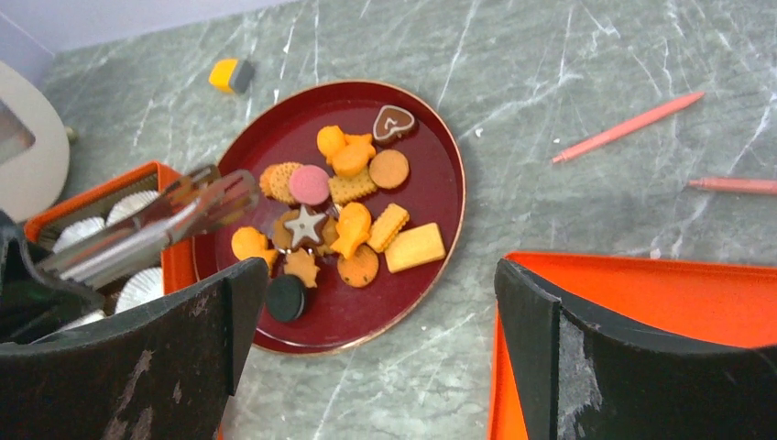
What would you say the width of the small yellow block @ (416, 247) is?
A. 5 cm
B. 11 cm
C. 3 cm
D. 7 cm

C

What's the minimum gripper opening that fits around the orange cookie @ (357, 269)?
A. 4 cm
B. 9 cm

A

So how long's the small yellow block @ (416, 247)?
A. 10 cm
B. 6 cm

B

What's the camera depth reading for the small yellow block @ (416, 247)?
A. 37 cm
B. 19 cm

A

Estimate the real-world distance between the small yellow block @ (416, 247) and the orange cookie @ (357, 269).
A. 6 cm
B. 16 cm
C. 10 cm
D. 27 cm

A

